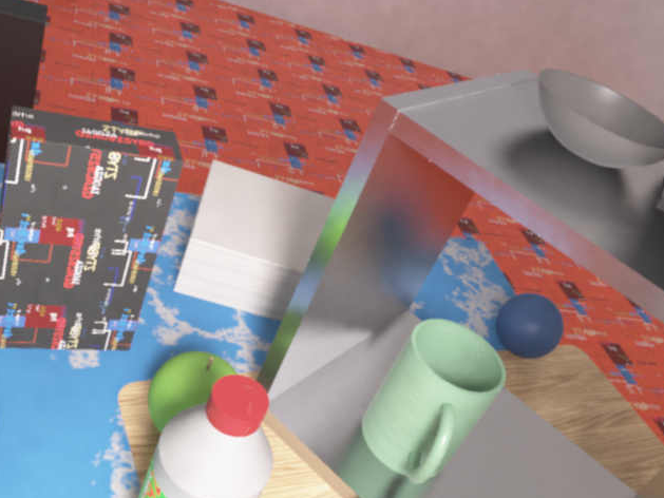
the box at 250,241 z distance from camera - 624 millimetres
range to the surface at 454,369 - 566 millimetres
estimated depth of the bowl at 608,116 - 497 millimetres
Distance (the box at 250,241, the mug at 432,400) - 219 millimetres
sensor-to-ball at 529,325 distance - 697 millimetres
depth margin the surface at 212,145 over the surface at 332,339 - 1550 millimetres
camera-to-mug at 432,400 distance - 498 millimetres
